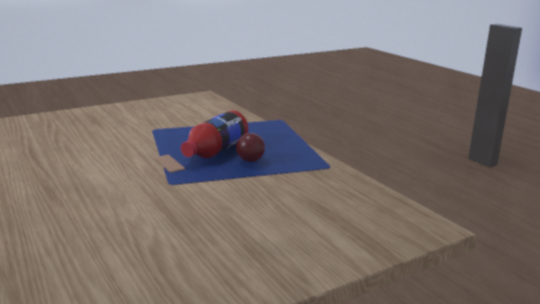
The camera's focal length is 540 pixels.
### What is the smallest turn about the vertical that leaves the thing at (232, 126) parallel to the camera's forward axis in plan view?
29°

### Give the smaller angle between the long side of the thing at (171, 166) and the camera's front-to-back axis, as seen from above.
34°

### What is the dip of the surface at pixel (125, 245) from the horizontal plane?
0°

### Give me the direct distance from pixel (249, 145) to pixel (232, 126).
8.3 cm

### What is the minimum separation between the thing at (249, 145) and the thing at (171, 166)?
10.6 cm

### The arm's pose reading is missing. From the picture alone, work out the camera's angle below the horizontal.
22°

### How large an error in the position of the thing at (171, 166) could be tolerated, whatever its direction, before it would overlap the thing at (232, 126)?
1.9 cm

